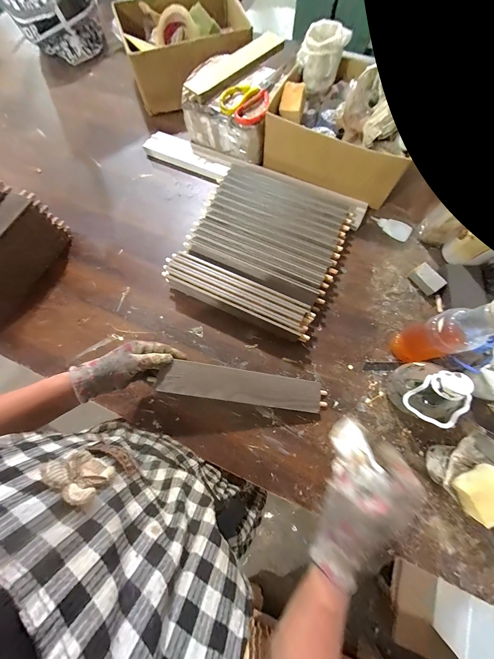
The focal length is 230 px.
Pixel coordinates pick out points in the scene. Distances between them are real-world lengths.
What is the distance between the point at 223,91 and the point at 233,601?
79.3cm

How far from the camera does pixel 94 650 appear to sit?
121mm

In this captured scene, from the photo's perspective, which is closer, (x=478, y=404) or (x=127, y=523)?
(x=127, y=523)

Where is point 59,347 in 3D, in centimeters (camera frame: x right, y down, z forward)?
(-38.5, 3.8, 46.5)

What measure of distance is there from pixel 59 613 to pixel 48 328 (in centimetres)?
49.8

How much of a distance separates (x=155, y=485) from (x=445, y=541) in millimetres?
460

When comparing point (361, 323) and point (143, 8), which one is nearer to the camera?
point (361, 323)

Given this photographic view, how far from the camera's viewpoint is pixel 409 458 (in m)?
0.391

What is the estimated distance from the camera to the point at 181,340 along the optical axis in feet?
1.526

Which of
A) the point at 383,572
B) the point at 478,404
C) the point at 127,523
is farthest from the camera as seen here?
the point at 383,572

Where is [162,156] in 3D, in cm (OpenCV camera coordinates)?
(-21.8, -44.4, 58.1)

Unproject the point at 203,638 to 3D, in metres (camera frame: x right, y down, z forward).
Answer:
(-0.029, 0.208, 0.153)

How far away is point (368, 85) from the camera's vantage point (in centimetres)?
48.1

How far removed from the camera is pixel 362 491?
0.262m

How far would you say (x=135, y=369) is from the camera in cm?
33.4

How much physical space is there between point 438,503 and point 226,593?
393 mm

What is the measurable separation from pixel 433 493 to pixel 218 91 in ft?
2.894

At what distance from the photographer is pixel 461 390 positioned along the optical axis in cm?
30.3

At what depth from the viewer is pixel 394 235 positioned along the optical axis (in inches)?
19.81

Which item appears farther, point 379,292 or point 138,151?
point 138,151

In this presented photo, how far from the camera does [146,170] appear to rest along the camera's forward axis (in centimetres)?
58.4

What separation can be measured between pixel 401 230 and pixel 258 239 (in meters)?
0.319

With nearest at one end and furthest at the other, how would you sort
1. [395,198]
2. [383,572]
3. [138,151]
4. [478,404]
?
[478,404] → [395,198] → [138,151] → [383,572]
